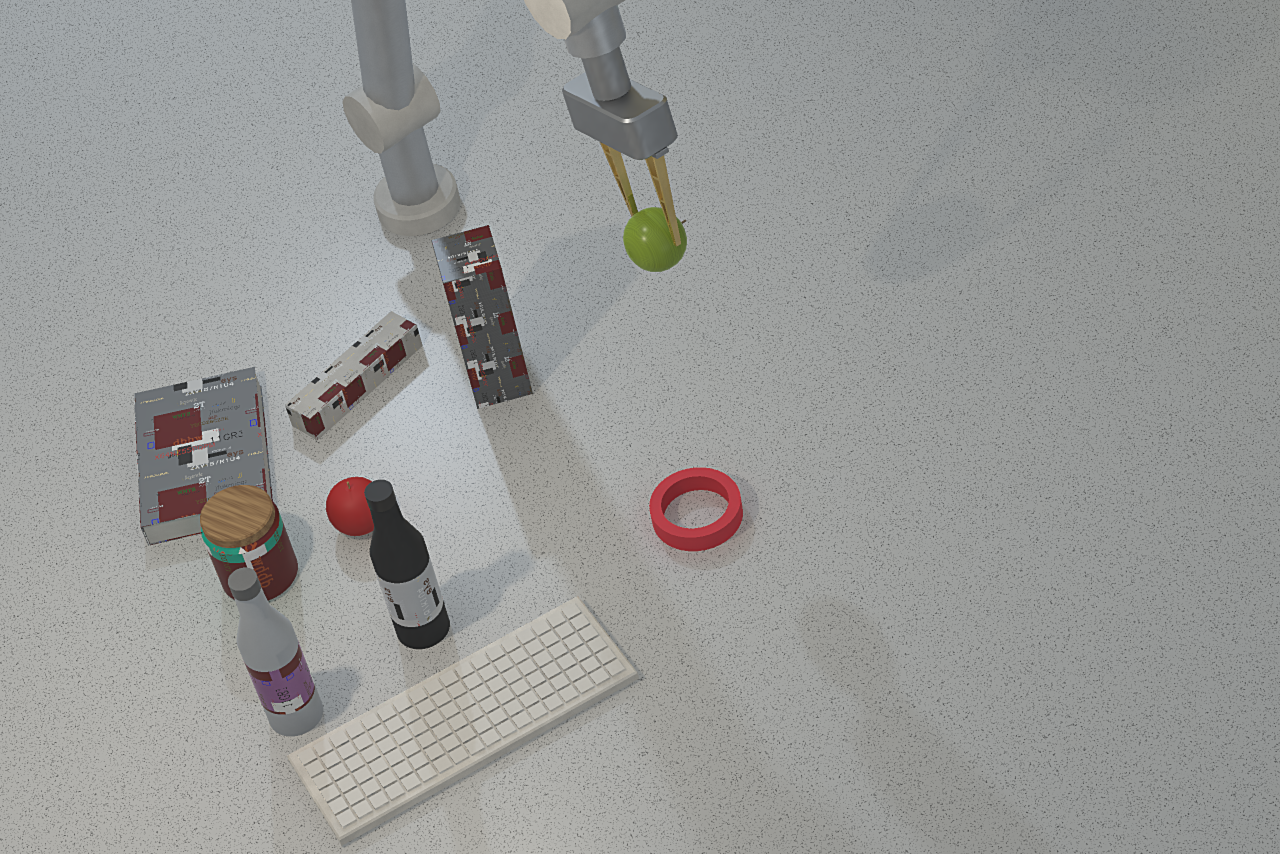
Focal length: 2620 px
I'm checking: the jar located at [248, 538] further than 2 m from the camera? Answer: yes
If I'm looking through this camera, how far away is the keyboard located at [460, 719]? Answer: 2.76 m
I need the actual distance from the keyboard located at [460, 719] to the jar located at [248, 538], not the on-screen one. Answer: 0.31 m
Distance of the spot at [120, 237] from the lens? Answer: 3.38 m
How far back from the lens is the bottle located at [274, 659]? Answer: 2.70 m
Please report the distance between the lens and the spot at [1115, 506]. Answer: 2.85 m
